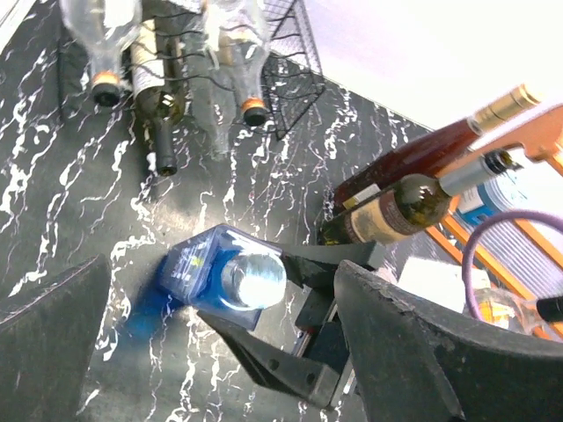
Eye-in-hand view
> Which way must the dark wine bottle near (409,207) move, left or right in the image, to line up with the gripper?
left
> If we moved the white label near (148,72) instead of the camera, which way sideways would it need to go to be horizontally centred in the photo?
right
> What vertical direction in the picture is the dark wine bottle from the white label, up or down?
down
